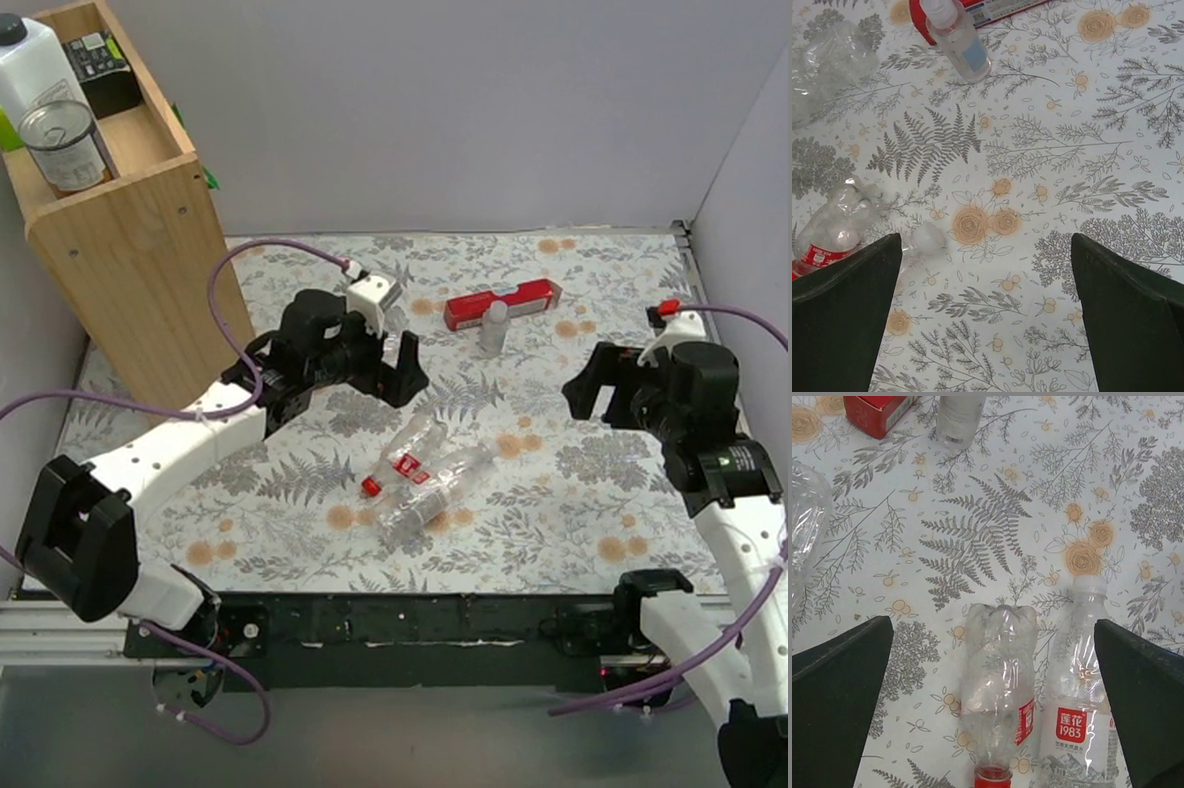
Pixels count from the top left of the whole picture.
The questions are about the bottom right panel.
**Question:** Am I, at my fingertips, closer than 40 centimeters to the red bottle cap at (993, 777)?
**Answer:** Yep

